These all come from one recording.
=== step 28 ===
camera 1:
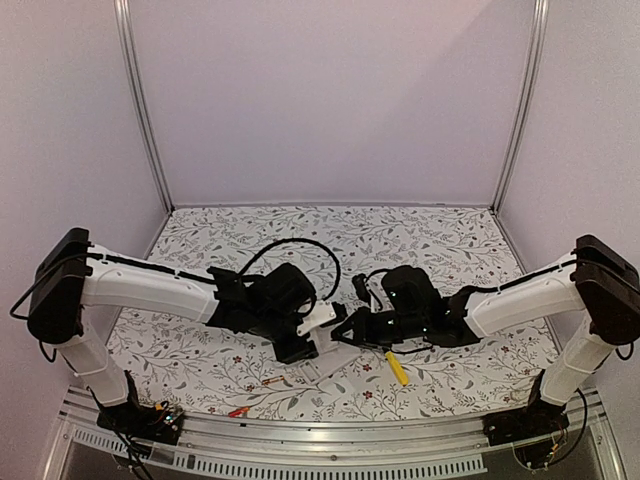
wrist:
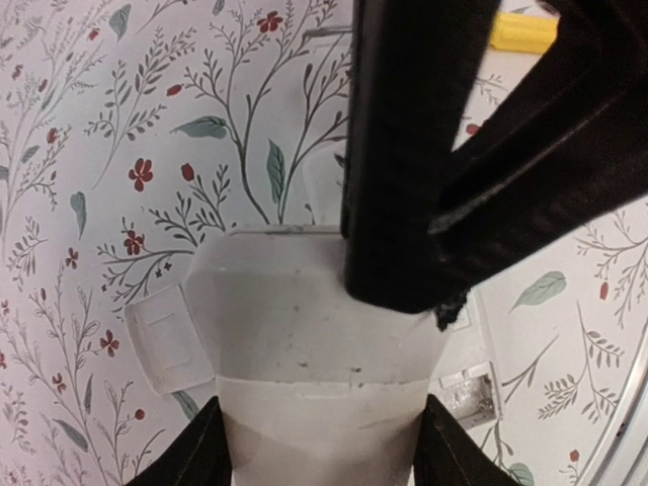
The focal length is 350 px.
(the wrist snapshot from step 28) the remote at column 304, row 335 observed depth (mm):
75
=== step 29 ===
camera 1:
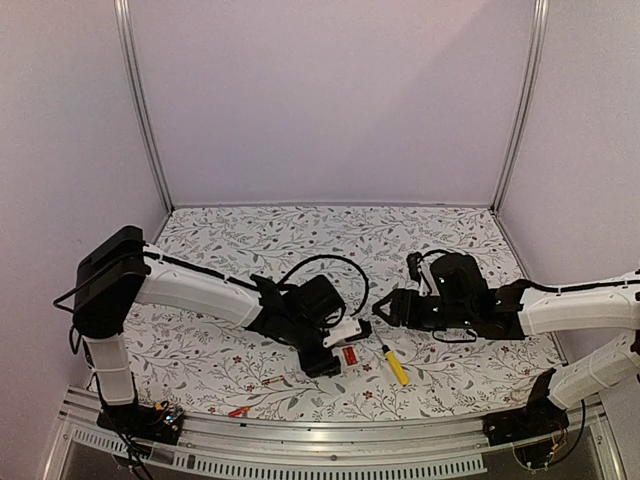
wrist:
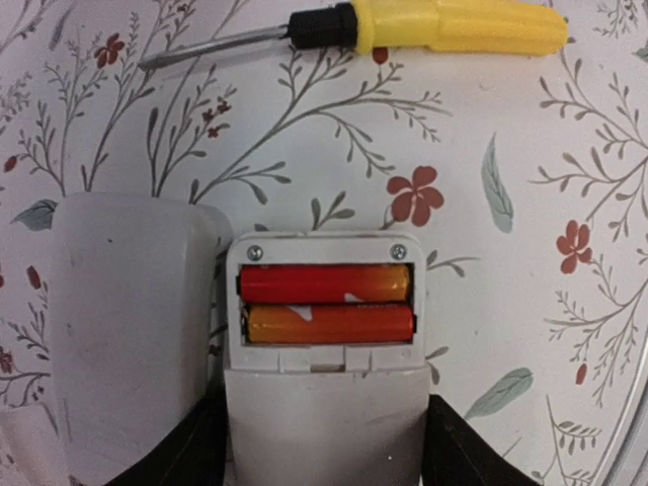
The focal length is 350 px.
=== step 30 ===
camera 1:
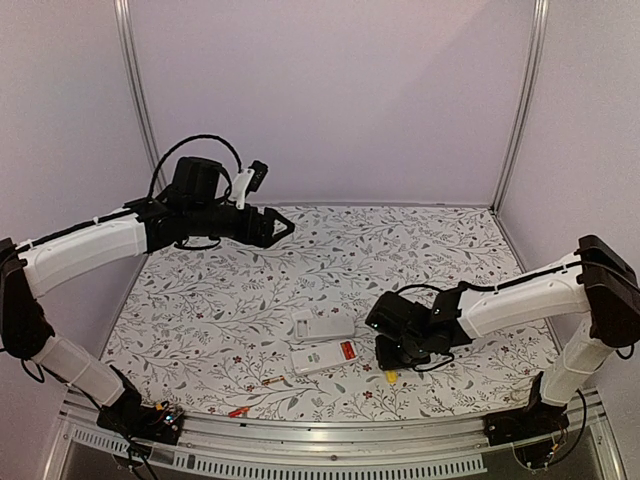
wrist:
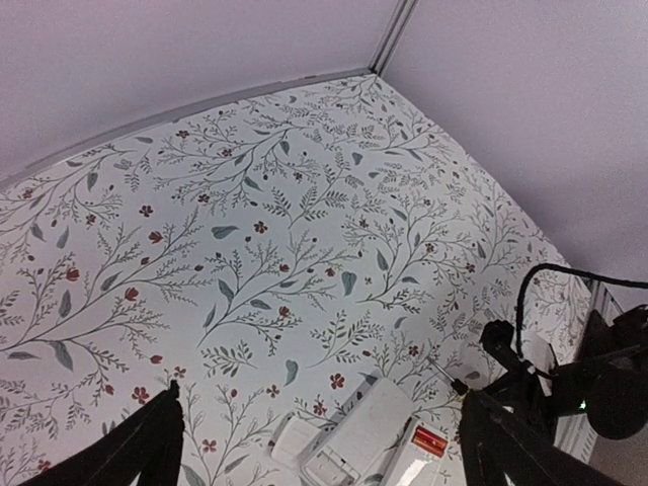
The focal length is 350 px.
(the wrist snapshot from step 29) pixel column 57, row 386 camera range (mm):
81
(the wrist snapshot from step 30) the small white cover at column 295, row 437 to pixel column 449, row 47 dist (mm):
774
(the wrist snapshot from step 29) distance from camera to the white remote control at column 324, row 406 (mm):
82
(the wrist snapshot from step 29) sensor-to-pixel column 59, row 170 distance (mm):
100
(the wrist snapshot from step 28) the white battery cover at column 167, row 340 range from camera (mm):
150
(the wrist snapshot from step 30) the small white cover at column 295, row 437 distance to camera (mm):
293
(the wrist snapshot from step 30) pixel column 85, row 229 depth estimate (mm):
338
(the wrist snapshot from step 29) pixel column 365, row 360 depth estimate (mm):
84
